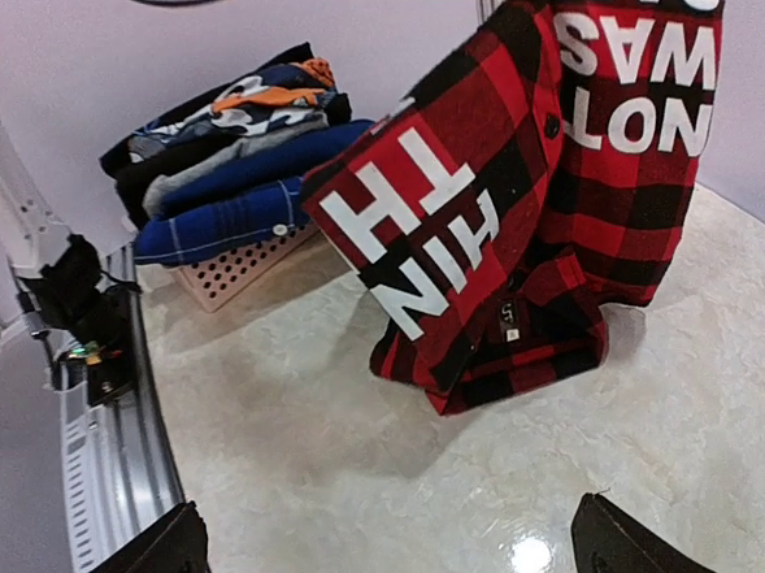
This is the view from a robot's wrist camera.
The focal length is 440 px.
To be in line with the pinkish perforated basket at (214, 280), the fingertips should slide 18.6 cm left.
The lateral move that lines the hand up with the plaid shirt at (529, 189) is 7.7 cm right.
Projected onto the approach axis, the distance from the fingertips to the pinkish perforated basket comes to 36.9 cm.
Moving straight along its axis, the tool tip reaches the level of the plaid shirt at (529, 189) after 16.7 cm.
